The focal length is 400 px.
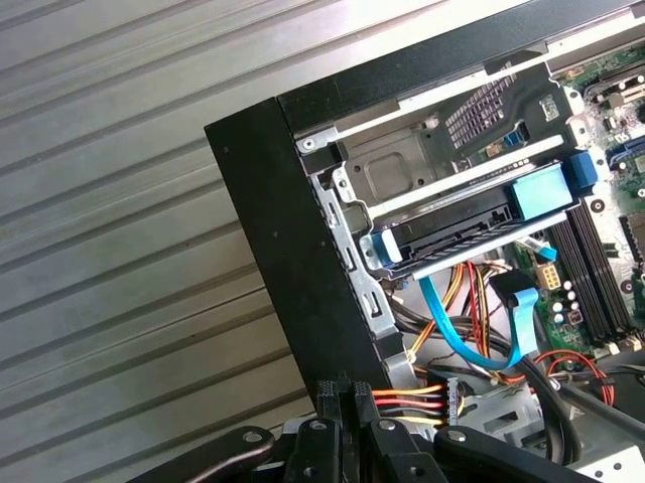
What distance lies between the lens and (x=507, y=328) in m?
0.358

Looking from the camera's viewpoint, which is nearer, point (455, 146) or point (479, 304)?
point (479, 304)

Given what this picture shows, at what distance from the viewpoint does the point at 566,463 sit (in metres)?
0.233

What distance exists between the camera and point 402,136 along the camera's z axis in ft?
1.176

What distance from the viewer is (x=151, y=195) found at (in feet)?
1.168

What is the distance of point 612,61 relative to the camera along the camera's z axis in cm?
34.9

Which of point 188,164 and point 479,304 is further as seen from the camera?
point 188,164

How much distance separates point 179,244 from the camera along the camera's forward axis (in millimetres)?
357

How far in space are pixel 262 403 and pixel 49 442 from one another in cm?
19.3

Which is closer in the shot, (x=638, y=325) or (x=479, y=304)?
(x=479, y=304)

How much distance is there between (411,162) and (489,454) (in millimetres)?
293

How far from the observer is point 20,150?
354 millimetres

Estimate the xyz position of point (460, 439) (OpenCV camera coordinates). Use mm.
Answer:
(36, 51, 104)

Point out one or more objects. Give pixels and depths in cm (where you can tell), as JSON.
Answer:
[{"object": "white connector", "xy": [449, 400], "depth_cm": 17.9}, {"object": "blue flat cable", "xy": [462, 349]}, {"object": "disk", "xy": [454, 226], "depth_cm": 20.1}]

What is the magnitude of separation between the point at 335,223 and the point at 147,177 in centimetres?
24.0

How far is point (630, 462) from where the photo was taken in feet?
0.640

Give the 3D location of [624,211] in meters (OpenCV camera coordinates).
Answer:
(0.268, -0.031, 0.349)

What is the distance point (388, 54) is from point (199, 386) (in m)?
0.312
